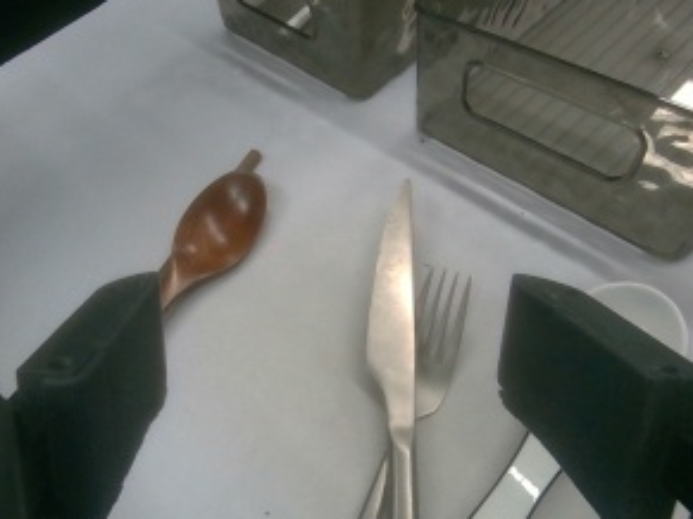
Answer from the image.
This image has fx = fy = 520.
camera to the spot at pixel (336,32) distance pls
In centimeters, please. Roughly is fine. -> Depth: 30 centimetres.
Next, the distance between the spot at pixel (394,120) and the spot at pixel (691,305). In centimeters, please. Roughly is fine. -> My estimate is 18 centimetres.
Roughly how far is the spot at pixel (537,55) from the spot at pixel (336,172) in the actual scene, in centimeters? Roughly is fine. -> Around 12 centimetres.
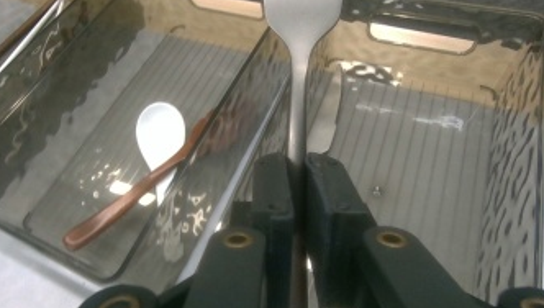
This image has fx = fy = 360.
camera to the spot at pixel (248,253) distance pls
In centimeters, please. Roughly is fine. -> Depth: 7 centimetres.
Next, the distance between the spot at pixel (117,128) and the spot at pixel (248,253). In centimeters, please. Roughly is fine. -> My estimate is 30 centimetres.
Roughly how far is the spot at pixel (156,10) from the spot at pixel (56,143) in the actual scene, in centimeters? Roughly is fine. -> Around 17 centimetres.
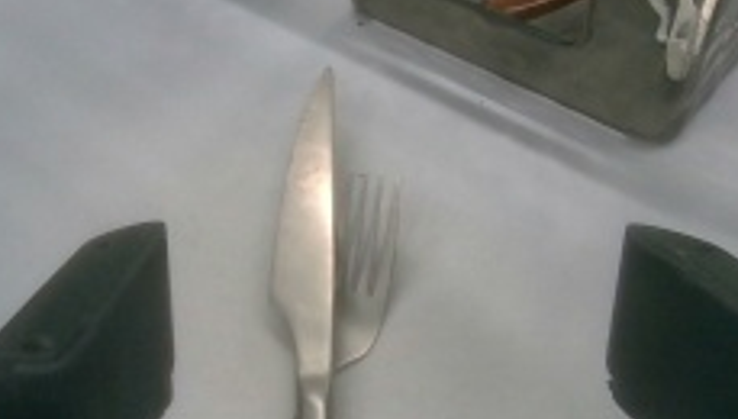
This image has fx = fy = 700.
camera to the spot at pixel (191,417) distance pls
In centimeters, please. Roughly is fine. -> Depth: 22 centimetres.
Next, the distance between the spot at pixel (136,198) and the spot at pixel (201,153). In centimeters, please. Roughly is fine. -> My estimate is 3 centimetres.
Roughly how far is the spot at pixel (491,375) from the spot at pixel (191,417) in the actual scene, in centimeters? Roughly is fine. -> Around 9 centimetres.
